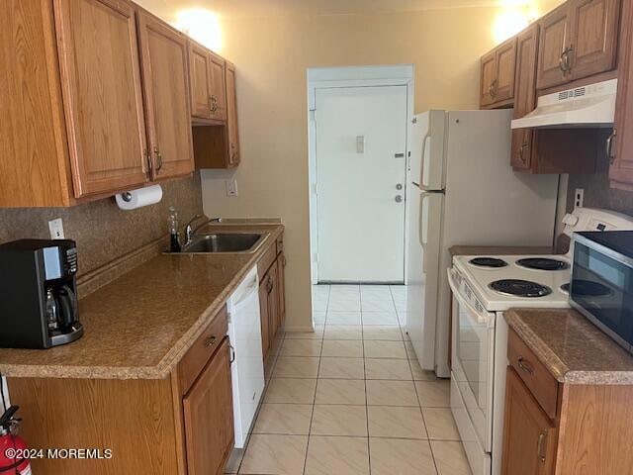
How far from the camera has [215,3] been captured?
2986 mm

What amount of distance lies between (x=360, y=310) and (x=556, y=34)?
280 centimetres

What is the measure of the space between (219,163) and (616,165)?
241 cm

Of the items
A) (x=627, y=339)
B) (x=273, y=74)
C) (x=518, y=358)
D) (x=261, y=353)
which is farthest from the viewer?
(x=273, y=74)

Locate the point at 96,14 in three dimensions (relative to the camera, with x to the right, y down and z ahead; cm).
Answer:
(-73, -74, 154)

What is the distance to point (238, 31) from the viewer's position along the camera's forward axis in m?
3.38

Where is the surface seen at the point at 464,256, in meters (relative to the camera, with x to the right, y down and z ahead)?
(0.81, 0.11, 2.54)

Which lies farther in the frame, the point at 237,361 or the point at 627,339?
the point at 237,361

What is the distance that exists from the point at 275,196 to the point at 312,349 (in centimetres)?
121

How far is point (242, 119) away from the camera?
3.51 m

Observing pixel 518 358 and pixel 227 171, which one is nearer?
pixel 518 358

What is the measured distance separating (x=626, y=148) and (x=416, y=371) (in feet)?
6.55

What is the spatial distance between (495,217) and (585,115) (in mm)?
1143

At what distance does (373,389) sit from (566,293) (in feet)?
4.69

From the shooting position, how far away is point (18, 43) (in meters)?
1.31

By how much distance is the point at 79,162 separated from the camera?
4.67 feet

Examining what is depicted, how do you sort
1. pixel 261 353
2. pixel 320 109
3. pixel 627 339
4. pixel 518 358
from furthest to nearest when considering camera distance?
pixel 320 109 > pixel 261 353 > pixel 518 358 > pixel 627 339

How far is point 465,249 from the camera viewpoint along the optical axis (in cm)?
271

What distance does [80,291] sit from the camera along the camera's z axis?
193 cm

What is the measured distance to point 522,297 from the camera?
5.98ft

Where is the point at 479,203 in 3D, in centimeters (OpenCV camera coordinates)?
(96, -20, 273)

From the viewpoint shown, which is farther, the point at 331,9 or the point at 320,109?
the point at 320,109

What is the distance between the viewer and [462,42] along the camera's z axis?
3266mm
